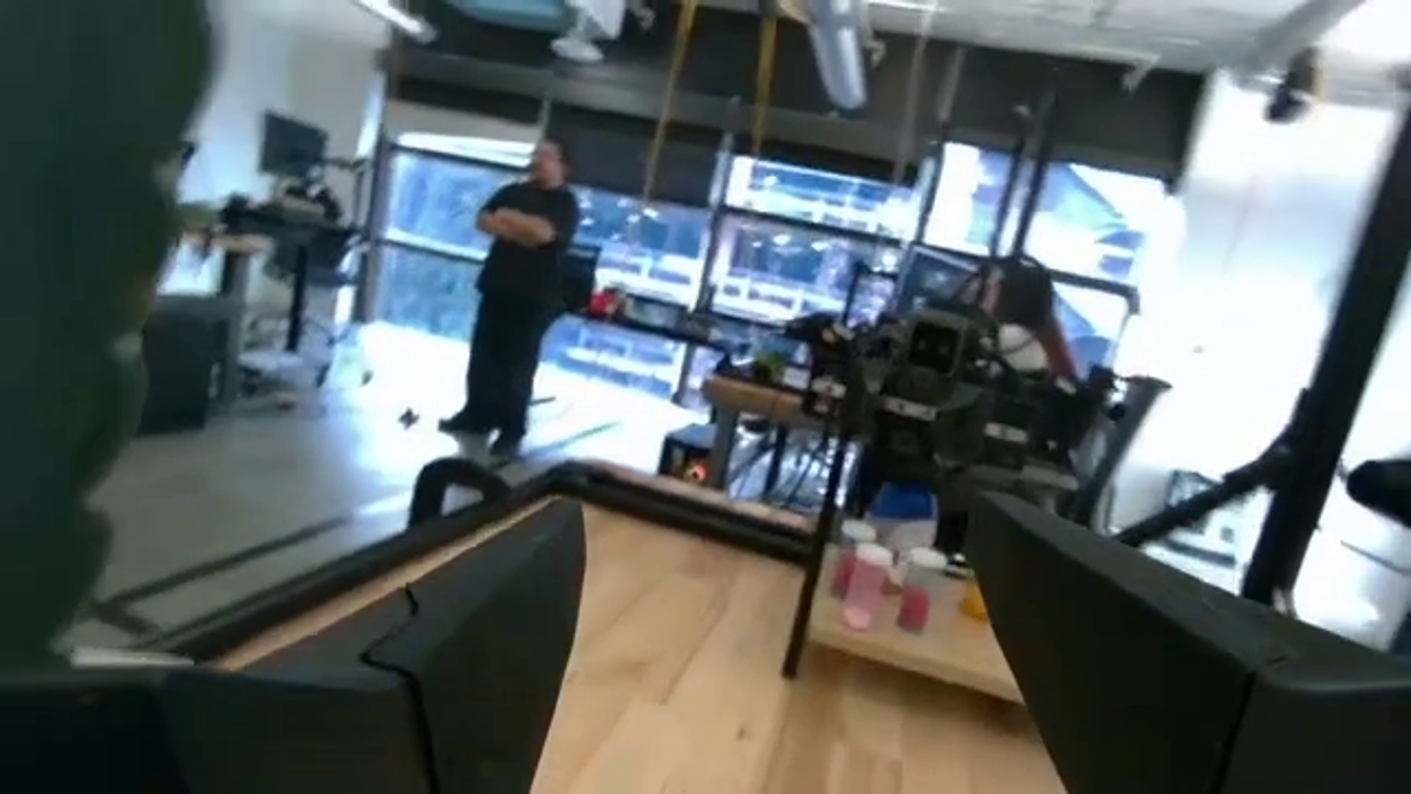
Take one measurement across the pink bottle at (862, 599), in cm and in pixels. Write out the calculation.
True size ≈ 6.7 cm
Edge pixels: (855, 630), (876, 546)
Apparent size = sqrt((876 - 855)^2 + (630 - 546)^2) = 87 px
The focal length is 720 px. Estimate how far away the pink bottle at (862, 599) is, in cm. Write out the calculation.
Depth = focal length * true size / apparent size = 720 * 6.7 / 87 = 55.4 cm
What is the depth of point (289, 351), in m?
4.16
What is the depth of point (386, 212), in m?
4.74
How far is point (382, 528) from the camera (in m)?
2.60
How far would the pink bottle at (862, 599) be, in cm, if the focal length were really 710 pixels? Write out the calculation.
Depth = focal length * true size / apparent size = 710 * 6.7 / 87 = 54.7 cm
